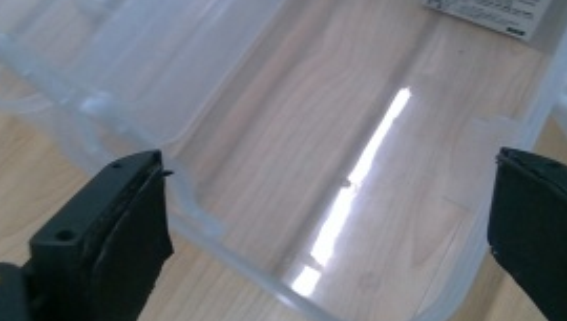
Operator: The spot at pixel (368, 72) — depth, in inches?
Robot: 12.1 inches
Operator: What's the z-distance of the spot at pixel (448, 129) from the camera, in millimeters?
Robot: 282 millimeters
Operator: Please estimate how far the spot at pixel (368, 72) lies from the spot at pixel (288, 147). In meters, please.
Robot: 0.076 meters
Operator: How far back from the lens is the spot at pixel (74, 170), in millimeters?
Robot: 315 millimeters
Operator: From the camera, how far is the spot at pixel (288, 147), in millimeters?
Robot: 295 millimeters
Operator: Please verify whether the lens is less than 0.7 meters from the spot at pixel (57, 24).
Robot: yes
